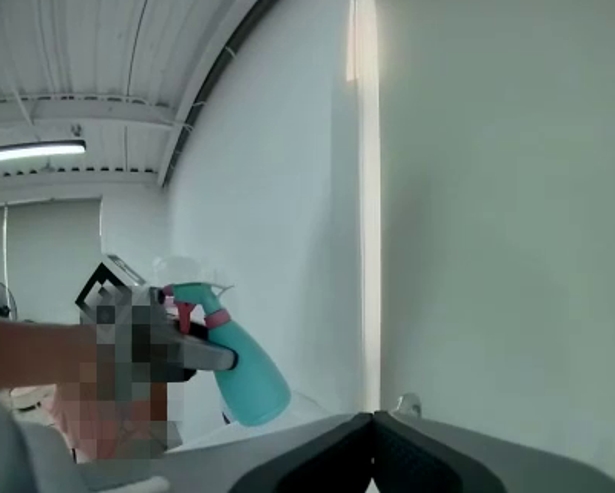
Of the pair pixel (212,148) and pixel (286,350), the one farther out is pixel (212,148).
Of the pair pixel (528,393) and the bottle @ (252,377), the one farther out is pixel (528,393).
Of the pair pixel (333,311) and pixel (269,114), the one farther out is pixel (269,114).
Of the pair pixel (505,115) and pixel (322,140), the one farther out is pixel (322,140).
In the real scene, the bottle @ (252,377) and pixel (269,114) are separated by 94.3 cm, point to point.
As the crow flies, pixel (212,148) to pixel (505,115) is 159.5 cm.
